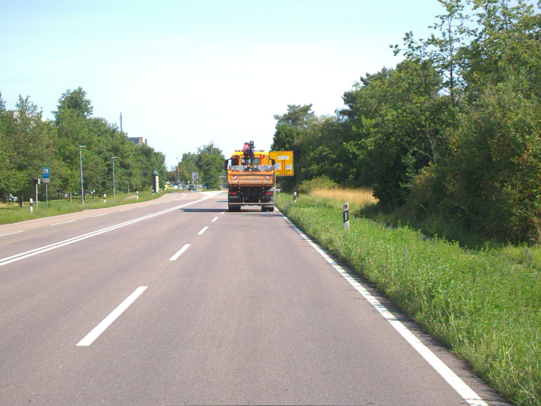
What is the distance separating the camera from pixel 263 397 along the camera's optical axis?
326 inches

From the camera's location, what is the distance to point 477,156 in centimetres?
3294

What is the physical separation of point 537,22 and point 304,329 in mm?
39412

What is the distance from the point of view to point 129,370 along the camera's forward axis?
950 cm

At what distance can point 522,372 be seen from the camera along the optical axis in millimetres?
8536

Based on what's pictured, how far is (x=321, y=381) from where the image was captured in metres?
9.00

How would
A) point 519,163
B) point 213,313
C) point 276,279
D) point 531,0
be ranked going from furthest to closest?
point 531,0
point 519,163
point 276,279
point 213,313

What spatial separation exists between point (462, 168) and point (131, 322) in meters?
21.6

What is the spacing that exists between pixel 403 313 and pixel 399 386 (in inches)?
194

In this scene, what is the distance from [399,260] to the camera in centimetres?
1661

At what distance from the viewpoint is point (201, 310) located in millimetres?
13775

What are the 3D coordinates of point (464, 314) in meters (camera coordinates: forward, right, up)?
(11.34, 1.89, -1.08)

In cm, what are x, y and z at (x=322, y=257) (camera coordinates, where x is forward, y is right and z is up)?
(2375, 106, -110)

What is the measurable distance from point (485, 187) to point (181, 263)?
519 inches

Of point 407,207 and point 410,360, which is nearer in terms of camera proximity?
point 410,360

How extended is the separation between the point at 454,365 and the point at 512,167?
62.5ft

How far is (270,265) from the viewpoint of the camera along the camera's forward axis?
69.9 feet

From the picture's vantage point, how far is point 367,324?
12497 millimetres

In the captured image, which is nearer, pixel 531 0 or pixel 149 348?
pixel 149 348

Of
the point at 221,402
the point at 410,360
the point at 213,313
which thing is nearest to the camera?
the point at 221,402

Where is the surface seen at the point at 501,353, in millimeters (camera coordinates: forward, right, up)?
(9094, 1807, -1172)

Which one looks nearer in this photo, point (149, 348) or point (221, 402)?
point (221, 402)

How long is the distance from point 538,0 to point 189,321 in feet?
139
